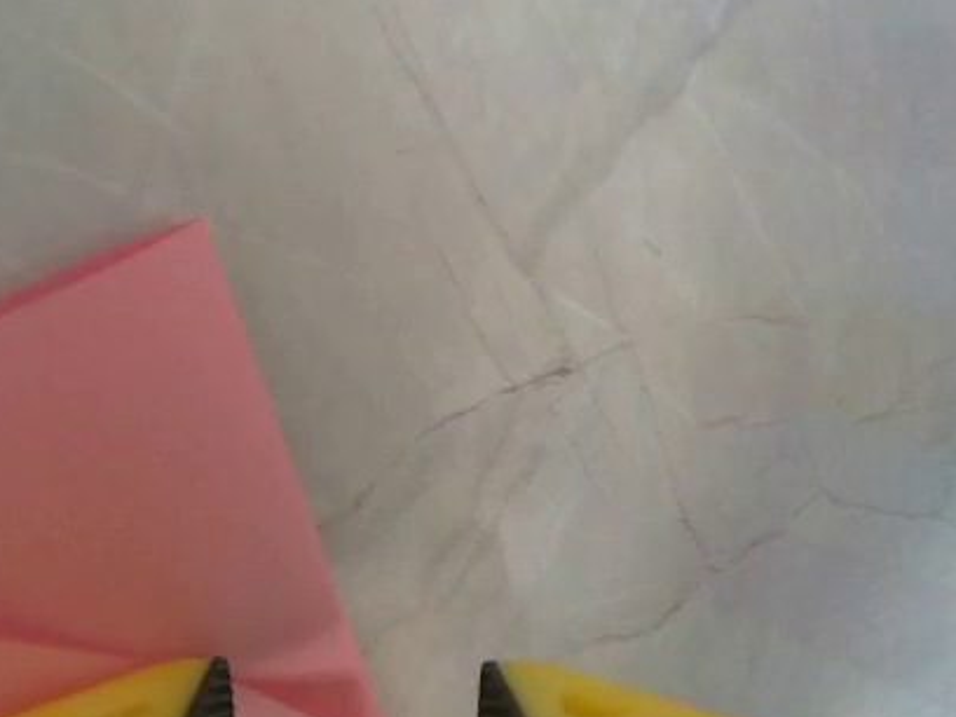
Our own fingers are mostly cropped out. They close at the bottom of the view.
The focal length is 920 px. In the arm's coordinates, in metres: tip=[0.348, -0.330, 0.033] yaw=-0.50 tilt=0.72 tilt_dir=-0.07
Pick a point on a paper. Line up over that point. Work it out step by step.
Paper: at (38, 502)
Going straight down, the gripper lands at: (273, 653)
Gap right in the image: about -0.025 m
Gap up in the image: about 0.023 m
Image right, in the arm's axes = (cos(yaw), sin(yaw)) = (cos(-0.50), sin(-0.50)) = (0.878, -0.479)
Image up, in the arm's axes = (-sin(yaw), cos(yaw)) = (0.479, 0.878)
Move = gap right * image right + gap up * image up = -0.025 * (0.878, -0.479) + 0.023 * (0.479, 0.878) = (-0.011, 0.032) m
Goal = tip + move = (0.348, -0.330) + (-0.011, 0.032) = (0.337, -0.298) m
Distance to move = sqrt((-0.011)^2 + 0.032^2) = 0.034 m
Already lined up (within 0.02 m)? 0.034 >= 0.02, so no
